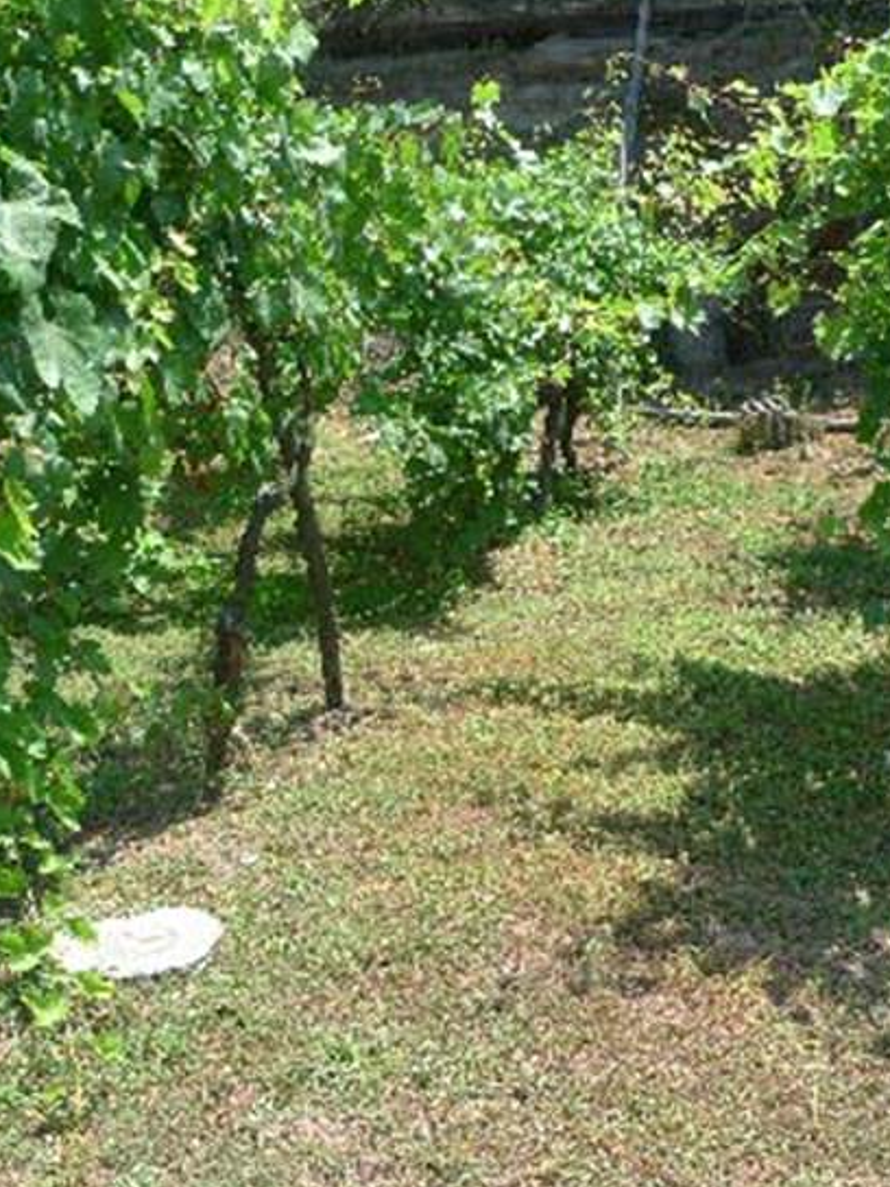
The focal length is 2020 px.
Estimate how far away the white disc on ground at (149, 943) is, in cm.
471.9
